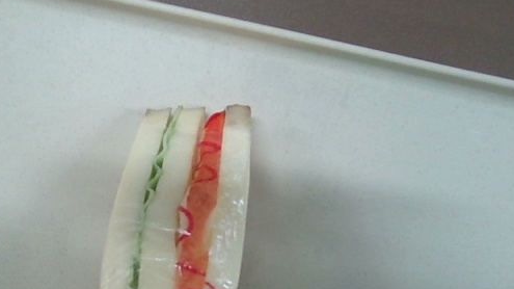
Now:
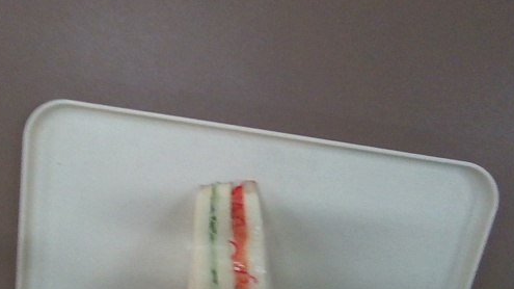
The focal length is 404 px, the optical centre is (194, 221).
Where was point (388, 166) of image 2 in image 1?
[467, 105]
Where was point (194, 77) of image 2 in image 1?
out of view
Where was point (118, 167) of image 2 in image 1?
[14, 85]
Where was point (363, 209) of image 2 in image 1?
[418, 175]
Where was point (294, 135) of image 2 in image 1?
[313, 40]
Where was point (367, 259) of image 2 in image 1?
[414, 256]
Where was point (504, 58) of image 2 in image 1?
out of view
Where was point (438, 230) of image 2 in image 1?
out of view
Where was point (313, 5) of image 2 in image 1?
out of view
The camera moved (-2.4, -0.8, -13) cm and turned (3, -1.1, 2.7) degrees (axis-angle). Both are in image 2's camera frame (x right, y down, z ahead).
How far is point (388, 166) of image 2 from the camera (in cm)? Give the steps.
Same point in image 1: (467, 105)
Lens distortion: small
Corrected for the turn = (467, 105) rotated by (-3, 1.1, -2.7) degrees = (469, 113)
Shift in x = 469 − 388 = 81 px
Pixels from centre = 469 − 194 = 275 px
Depth = (focal length × move right − pixels from centre × move ahead) ÷ shift = (404 × (-2.4) − 275 × (-13)) ÷ 81 = (-969.6 − (-3575)) ÷ 81 = 2605.4 ÷ 81 = 32.2 cm
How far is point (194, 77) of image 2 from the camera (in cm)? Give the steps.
Same point in image 1: out of view, so can't triangulate
Estimated depth ≈ 31.3 cm
